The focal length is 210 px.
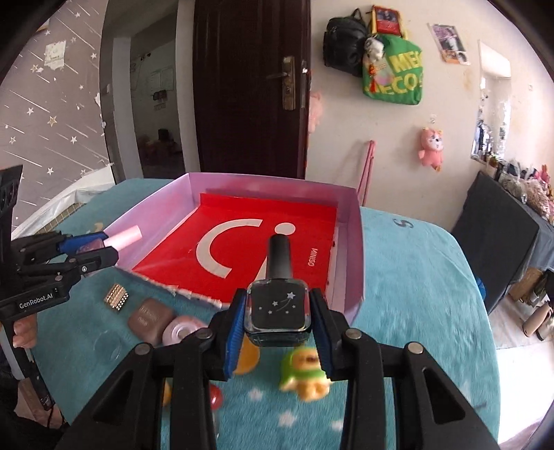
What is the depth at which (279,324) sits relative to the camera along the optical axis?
9.7 cm

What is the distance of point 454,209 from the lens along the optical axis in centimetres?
104.3

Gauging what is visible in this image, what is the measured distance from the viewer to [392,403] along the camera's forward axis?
0.402ft

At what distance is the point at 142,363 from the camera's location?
0.167 feet

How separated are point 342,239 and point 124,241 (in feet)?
0.925

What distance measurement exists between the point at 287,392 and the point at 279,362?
31mm

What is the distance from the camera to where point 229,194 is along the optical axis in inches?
14.61

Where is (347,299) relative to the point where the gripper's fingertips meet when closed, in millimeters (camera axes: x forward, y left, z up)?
(73, -71, -25)

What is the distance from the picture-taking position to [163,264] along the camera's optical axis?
264mm

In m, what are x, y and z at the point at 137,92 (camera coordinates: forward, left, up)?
(3.112, 3.142, 3.322)

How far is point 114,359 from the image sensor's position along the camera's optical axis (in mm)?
147

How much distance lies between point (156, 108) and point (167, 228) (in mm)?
4668

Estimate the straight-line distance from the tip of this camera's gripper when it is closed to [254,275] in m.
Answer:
0.130

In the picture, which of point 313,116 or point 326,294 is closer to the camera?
point 326,294

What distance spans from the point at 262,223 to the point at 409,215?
1236mm

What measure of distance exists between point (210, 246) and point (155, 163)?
164.45 inches

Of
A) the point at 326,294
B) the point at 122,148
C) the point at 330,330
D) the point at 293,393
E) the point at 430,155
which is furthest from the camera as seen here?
the point at 122,148

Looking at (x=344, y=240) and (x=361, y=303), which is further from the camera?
(x=344, y=240)

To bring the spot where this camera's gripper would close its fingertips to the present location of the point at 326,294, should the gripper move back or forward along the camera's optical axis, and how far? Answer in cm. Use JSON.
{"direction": "forward", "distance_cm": 10.1}

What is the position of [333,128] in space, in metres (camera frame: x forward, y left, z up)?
(1.062, -0.320, 0.639)

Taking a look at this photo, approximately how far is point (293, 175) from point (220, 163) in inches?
21.22

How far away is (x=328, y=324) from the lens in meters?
0.080

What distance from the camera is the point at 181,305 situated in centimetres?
21.5

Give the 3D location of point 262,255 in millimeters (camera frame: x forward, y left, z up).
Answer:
(284, 20, -21)

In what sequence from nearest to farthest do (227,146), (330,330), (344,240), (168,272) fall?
(330,330)
(168,272)
(344,240)
(227,146)

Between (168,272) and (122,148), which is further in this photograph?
(122,148)

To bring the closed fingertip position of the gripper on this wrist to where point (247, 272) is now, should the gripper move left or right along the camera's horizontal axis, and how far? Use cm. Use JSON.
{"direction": "left", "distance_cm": 3.9}
